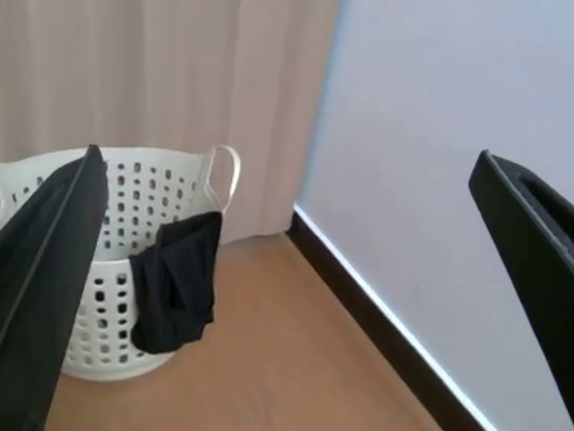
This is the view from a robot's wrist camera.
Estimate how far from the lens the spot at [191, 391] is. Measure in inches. Approximately 37.5 in.
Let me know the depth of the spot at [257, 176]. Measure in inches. Approximately 47.6 in.
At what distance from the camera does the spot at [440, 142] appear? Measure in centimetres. Approximately 88.1 cm.
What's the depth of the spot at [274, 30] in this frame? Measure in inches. Approximately 39.4 in.
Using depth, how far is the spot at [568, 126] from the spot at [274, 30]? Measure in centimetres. Approximately 57.0 cm.
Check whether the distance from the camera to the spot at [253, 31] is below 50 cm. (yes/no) No.
